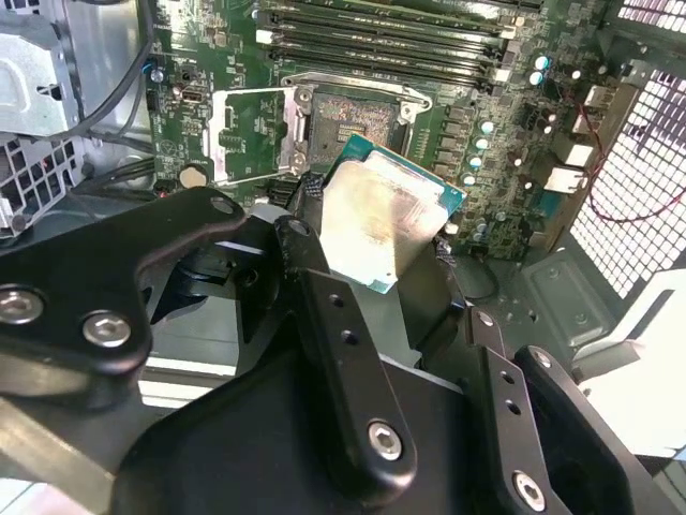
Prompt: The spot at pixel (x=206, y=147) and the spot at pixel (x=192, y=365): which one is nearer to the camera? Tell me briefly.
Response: Should be the spot at pixel (x=192, y=365).

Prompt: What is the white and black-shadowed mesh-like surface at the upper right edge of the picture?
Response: It is a perforated metal grille of the computer case.

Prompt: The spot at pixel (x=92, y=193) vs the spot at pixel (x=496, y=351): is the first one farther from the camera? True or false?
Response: True.

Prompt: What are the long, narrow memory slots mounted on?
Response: The green circuit board

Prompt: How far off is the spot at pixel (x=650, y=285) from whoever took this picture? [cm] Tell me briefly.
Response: Looks like 20.8cm.

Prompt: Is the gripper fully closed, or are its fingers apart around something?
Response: Apart, around an object

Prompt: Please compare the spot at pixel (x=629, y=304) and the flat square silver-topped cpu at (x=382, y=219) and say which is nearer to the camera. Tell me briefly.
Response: Going with the flat square silver-topped cpu at (x=382, y=219).

